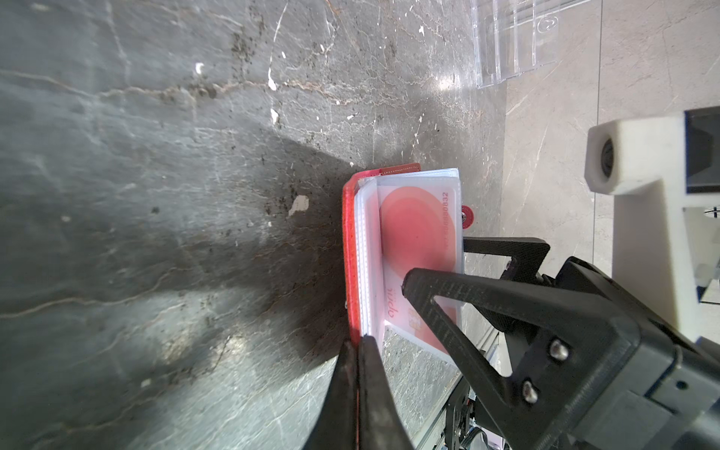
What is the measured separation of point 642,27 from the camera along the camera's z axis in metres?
0.532

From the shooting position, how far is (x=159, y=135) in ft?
0.257

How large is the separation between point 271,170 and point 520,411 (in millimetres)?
142

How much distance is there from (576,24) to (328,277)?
2.751ft

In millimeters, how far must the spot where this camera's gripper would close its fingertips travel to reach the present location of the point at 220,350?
52

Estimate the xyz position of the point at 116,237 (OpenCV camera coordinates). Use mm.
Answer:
(-69, 6, 71)

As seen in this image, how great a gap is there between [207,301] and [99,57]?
0.074 metres

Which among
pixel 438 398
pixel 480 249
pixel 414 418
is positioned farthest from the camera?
pixel 438 398

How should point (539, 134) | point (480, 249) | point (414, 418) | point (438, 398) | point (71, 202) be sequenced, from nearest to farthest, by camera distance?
point (71, 202) → point (480, 249) → point (414, 418) → point (438, 398) → point (539, 134)

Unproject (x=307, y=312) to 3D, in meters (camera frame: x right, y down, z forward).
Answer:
(-0.027, 0.047, 0.127)

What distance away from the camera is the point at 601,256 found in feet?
1.802

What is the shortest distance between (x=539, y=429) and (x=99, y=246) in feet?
0.534

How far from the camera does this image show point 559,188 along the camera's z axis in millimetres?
601

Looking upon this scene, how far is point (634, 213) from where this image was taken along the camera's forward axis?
0.384ft

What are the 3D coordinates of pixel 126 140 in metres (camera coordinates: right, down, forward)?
(-0.067, -0.020, 0.072)

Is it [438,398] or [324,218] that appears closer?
[324,218]

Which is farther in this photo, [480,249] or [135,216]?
[480,249]

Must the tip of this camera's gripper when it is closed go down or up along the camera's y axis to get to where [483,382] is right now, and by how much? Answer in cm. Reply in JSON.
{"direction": "down", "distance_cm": 2.1}

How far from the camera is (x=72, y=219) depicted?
6.4cm

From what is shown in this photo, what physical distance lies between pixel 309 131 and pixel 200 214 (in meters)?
0.062

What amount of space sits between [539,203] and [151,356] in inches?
29.44

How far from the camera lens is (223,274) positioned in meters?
0.095

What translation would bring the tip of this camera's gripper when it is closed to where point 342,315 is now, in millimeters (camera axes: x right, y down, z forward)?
(-10, 6, 55)

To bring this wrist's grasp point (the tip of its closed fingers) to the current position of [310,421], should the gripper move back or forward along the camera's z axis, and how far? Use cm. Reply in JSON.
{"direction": "forward", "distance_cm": 3.8}

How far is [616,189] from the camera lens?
11.4cm

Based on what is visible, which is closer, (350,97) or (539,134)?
(350,97)

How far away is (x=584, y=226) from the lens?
56.9 cm
